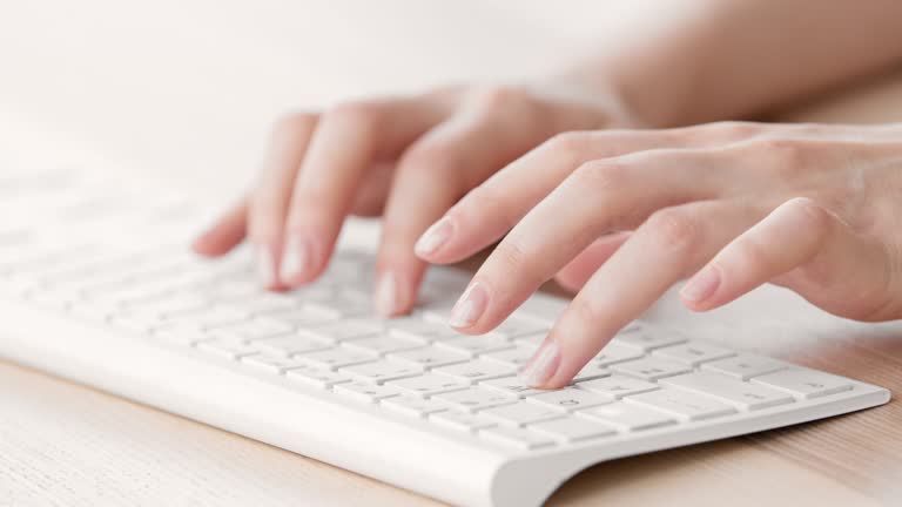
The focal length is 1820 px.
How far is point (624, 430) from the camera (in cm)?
39.9
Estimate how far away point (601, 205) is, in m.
0.466
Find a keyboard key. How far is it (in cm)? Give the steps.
Position in the image: (729, 390)
Endpoints: (661, 379), (792, 401)
Span in pixels = sqrt((792 - 661)^2 + (401 - 379)^2) = 133 px
True span: about 3.1 cm
Depth = focal length * true span / span in pixels = 1820 * 3.1 / 133 = 42.4 cm
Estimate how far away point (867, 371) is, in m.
0.457
